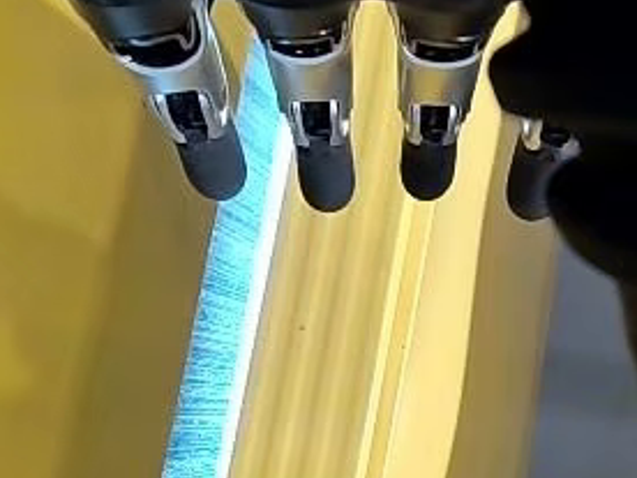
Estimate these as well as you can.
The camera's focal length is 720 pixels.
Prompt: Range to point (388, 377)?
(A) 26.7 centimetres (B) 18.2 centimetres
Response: B

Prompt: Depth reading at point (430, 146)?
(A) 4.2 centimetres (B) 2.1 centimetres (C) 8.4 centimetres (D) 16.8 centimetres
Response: D

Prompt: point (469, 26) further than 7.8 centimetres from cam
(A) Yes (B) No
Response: A

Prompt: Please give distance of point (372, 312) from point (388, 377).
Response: 1.7 centimetres

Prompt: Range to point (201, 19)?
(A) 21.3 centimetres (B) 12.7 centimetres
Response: B

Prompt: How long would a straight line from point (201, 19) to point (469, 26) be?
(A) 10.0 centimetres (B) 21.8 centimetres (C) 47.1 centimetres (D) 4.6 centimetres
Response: D

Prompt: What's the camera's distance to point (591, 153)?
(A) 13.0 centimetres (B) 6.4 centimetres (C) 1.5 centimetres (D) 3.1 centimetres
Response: B

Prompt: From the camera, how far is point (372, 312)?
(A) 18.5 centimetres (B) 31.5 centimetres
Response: A

